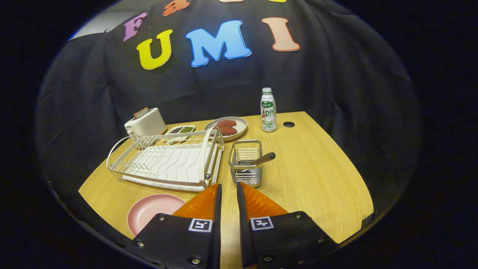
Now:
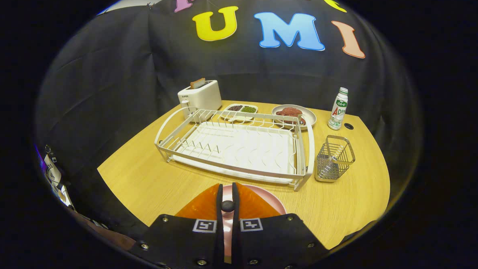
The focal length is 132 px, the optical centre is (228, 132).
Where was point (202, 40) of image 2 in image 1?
[145, 69]
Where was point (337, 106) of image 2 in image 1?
[263, 108]
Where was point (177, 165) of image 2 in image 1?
[126, 183]
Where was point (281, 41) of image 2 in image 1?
[210, 57]
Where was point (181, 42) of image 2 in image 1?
[129, 73]
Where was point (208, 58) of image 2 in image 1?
[151, 86]
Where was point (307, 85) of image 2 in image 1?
[241, 95]
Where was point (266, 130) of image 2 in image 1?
[195, 146]
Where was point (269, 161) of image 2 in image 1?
[191, 173]
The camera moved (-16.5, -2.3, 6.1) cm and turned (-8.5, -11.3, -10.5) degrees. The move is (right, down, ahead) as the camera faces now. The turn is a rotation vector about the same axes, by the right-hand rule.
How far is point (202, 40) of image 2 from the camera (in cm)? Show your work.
In image 1: (145, 69)
Lens distortion: too large to triangulate
Estimated depth ≈ 61.1 cm
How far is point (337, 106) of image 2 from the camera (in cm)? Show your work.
In image 1: (263, 108)
Lens distortion: too large to triangulate
Estimated depth ≈ 36.8 cm
